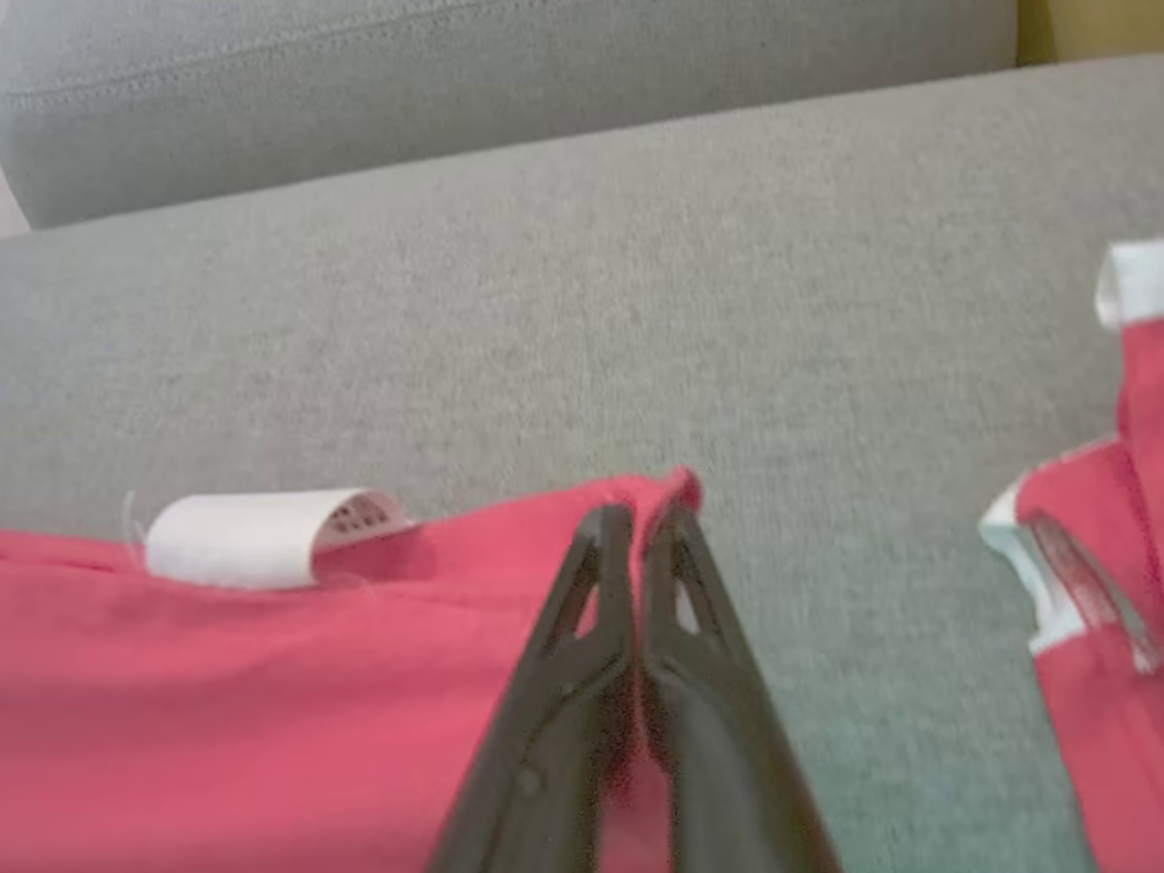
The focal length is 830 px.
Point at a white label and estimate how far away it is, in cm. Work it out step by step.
Position in the image: (256, 533)
Edges: (278, 492), (282, 589)
Size in pixels = √((282 − 278)² + (589 − 492)²) = 97 px
Real size ≈ 2.0 cm
Distance = focal length × real size ÷ size in pixels = 830 × 2.0 ÷ 97 = 17.1 cm
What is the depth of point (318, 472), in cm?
20.0
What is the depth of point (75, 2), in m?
0.42
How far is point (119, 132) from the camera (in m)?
0.42
